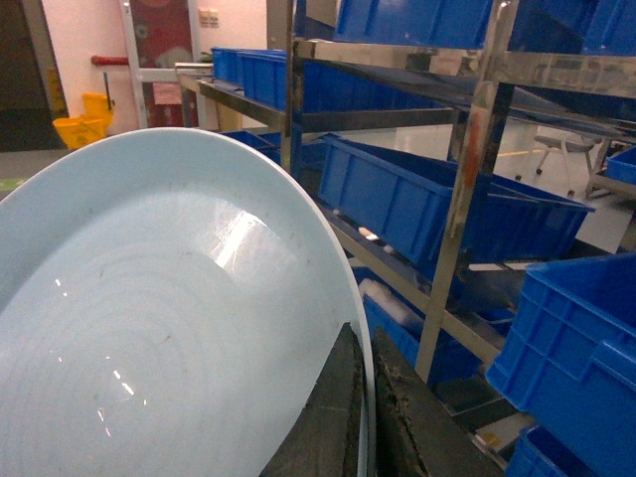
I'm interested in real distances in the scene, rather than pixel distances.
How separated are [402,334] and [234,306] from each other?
98.0 centimetres

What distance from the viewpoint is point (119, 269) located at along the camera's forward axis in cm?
14.0

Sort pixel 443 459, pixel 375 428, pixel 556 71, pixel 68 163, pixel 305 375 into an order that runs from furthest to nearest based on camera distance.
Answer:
pixel 556 71 → pixel 68 163 → pixel 305 375 → pixel 375 428 → pixel 443 459

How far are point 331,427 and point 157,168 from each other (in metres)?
0.110

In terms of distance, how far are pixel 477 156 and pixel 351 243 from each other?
1.292 ft

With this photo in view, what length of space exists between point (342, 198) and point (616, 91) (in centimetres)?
67.8

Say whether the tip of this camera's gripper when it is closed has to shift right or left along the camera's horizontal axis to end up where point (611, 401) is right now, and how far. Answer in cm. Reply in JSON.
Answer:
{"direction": "right", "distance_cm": 27.3}

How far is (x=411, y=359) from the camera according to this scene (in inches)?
40.79

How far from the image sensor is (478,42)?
668mm

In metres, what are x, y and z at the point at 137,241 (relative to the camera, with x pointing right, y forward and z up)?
(-0.066, 0.142, 0.002)

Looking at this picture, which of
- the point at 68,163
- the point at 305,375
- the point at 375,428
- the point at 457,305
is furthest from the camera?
the point at 457,305

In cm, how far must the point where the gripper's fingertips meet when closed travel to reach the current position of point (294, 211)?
3.9

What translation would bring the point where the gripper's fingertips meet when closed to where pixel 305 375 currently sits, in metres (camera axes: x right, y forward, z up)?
(-0.014, 0.008, -0.012)

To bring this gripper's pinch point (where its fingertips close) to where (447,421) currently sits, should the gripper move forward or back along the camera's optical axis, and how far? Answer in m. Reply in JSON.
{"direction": "back", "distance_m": 0.032}

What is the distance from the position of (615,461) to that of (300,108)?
0.996 metres

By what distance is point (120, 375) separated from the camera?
126 millimetres

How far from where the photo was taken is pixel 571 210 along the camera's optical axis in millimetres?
1123

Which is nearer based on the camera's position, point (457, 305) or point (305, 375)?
point (305, 375)

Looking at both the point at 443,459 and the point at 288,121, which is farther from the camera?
the point at 288,121

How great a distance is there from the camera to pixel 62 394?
129 mm

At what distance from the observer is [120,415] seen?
11.9 centimetres

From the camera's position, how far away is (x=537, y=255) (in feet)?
3.748

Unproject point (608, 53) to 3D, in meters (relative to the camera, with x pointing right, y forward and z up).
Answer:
(0.357, 0.495, 0.243)

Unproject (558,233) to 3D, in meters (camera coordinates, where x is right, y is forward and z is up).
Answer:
(0.686, 1.153, 0.041)

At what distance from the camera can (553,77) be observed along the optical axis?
0.499 m

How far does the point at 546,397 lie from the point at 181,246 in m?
0.467

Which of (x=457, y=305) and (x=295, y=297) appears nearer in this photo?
(x=295, y=297)
